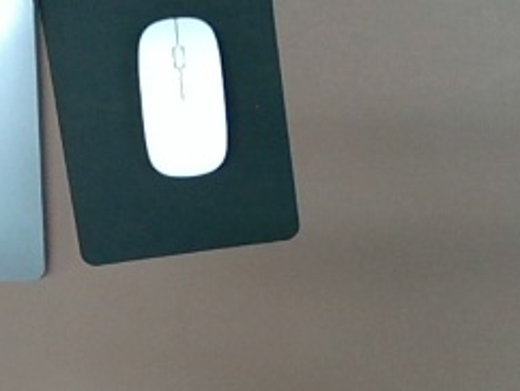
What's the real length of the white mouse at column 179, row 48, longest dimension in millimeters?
About 114 mm

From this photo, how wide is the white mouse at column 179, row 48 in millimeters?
About 56 mm

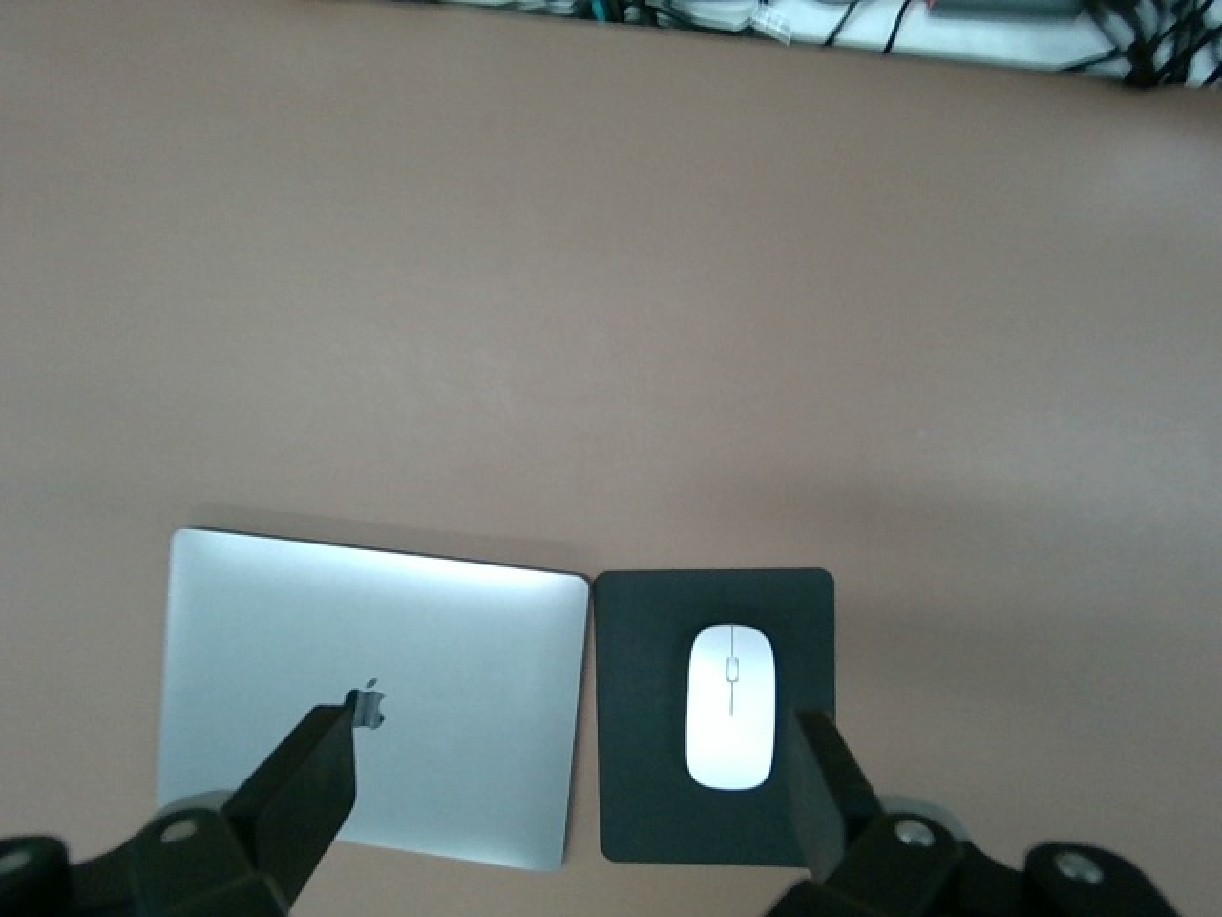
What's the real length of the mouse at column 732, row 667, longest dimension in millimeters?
About 112 mm

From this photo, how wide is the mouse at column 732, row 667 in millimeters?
About 57 mm

